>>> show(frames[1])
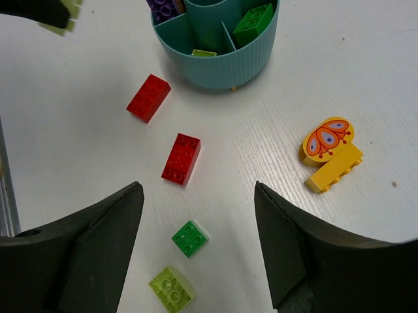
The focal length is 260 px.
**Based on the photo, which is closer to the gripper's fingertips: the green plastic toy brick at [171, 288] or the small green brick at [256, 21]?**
green plastic toy brick

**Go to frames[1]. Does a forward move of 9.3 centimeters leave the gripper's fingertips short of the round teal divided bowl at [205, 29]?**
Yes.

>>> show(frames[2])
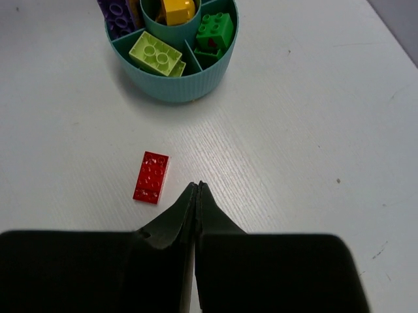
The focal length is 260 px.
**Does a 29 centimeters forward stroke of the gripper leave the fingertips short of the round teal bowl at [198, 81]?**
No.

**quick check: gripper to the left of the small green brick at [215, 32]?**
Yes.

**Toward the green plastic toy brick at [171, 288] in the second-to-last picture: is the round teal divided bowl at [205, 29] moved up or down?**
down

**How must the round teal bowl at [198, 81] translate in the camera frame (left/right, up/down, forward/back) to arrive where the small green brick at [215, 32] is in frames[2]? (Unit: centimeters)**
right 1.9, up 4.9 and back 1.4

